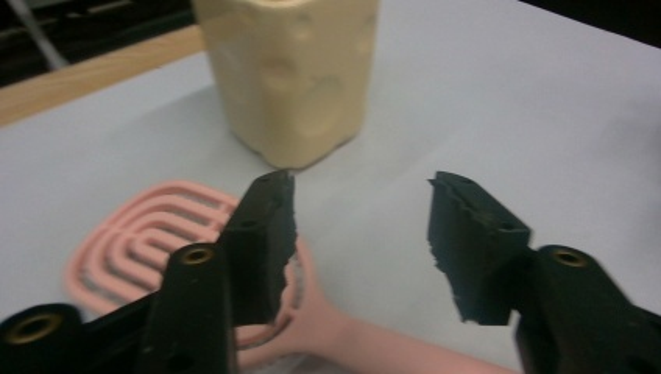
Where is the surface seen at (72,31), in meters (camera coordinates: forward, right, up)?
(1.562, -1.201, 0.725)

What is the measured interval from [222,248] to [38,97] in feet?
1.143

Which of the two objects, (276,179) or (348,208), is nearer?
(276,179)

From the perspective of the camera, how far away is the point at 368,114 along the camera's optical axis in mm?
272

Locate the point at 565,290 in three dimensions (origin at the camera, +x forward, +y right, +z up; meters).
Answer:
(0.061, 0.042, -0.019)

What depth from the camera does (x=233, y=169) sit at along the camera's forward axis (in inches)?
9.10

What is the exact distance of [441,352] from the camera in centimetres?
13.5

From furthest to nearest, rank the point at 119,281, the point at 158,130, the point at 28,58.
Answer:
the point at 28,58
the point at 158,130
the point at 119,281

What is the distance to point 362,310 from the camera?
172 millimetres

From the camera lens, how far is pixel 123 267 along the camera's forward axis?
148mm

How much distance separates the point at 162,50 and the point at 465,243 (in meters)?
0.388

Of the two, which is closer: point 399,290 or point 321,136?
point 399,290

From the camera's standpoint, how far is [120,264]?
14.9cm

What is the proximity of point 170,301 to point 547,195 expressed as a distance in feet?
0.782

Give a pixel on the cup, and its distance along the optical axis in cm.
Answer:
(289, 77), 17.0 cm

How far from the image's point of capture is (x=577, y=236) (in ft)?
0.667

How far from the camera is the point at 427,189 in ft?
0.735

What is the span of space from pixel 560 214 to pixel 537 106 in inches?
4.46
